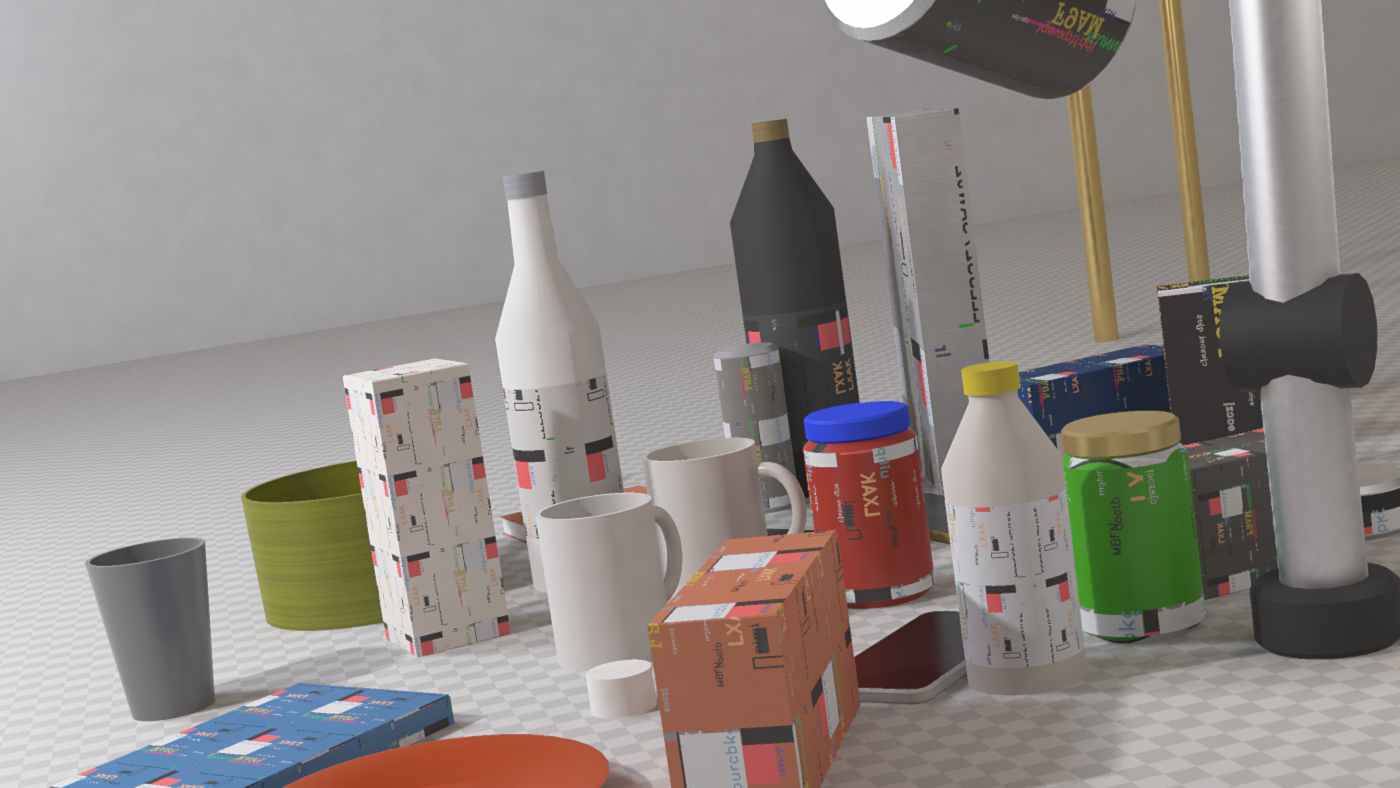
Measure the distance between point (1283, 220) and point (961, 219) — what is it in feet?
1.784

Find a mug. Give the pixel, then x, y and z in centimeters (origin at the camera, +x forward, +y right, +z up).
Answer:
(606, 575), at (124.6, -5.7, -11.0)

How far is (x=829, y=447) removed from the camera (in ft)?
4.261

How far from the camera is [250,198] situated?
13.365 feet

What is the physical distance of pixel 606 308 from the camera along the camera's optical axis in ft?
12.145

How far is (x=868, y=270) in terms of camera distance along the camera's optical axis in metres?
3.716

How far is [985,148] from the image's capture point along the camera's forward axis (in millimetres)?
4462

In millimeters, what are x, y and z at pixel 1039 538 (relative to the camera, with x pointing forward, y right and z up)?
(1075, 178, -76)

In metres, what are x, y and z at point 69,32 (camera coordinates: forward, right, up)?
(3.956, -1.218, 0.698)

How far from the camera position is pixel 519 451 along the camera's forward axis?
1478 millimetres

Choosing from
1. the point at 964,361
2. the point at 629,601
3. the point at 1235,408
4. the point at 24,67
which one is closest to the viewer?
the point at 629,601

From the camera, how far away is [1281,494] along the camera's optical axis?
108.4 cm

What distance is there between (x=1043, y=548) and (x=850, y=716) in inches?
5.29

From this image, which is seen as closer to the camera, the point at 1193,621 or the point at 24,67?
the point at 1193,621

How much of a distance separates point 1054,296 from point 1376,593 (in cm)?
184.8

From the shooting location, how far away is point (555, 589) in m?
1.261

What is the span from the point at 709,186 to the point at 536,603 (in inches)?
114.87

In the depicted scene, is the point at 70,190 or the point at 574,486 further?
the point at 70,190

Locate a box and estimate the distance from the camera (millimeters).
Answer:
(427, 505), 1346 millimeters
